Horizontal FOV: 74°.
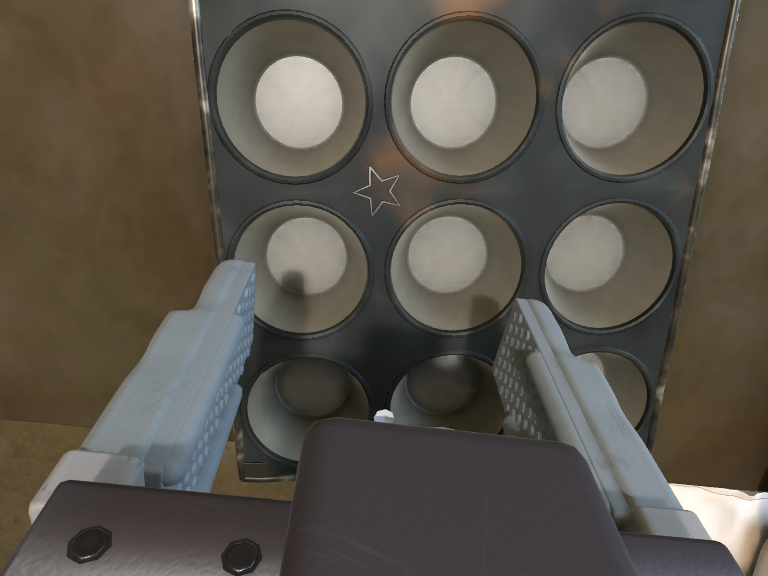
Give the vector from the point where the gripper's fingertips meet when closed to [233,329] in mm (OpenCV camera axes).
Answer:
(-34, 0, -39)

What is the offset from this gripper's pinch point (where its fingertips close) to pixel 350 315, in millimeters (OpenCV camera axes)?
(-14, 3, 72)

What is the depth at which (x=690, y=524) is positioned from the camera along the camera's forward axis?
88mm

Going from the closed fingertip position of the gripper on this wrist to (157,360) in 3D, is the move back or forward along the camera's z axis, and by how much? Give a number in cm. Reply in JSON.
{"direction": "back", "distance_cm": 5.3}

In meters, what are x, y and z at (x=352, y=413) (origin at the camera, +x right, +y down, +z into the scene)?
(-0.016, 0.065, 0.265)

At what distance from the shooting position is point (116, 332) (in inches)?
10.16

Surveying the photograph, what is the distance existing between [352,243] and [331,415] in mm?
99

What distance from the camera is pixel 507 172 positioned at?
8.36 inches

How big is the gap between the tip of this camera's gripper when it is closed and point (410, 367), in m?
0.086

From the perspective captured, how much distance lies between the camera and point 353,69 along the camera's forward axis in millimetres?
203

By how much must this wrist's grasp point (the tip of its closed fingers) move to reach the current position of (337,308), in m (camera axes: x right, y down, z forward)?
(-0.021, 0.000, 0.082)

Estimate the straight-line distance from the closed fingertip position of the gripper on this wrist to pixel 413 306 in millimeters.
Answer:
82

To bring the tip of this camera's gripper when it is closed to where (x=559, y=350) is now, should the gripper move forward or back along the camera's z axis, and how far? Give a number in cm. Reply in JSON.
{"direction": "back", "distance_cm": 2.7}

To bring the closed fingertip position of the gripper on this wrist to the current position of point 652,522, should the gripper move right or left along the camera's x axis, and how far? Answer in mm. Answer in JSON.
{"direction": "right", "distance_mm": 46}

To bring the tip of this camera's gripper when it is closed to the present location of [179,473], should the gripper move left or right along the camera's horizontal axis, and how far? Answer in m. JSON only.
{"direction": "left", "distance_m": 0.033}

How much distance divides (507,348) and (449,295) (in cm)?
10.2

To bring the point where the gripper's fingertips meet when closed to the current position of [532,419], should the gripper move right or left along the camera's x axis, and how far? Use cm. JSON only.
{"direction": "right", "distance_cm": 3.8}

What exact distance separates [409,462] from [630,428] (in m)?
0.078

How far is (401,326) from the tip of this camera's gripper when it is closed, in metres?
0.075

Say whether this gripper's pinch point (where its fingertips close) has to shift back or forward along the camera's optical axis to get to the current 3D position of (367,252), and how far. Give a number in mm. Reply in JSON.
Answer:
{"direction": "forward", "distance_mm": 62}
